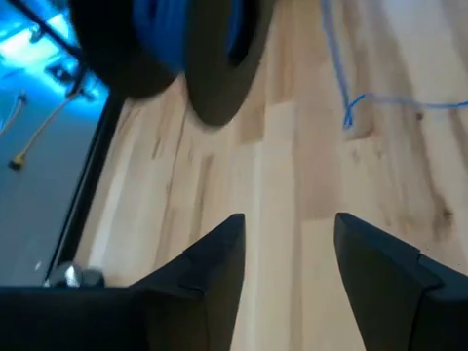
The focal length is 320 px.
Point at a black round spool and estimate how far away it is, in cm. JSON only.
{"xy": [129, 69], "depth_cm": 9.7}
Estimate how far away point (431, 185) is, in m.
0.276
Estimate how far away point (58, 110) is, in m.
2.538
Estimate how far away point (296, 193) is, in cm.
32.7
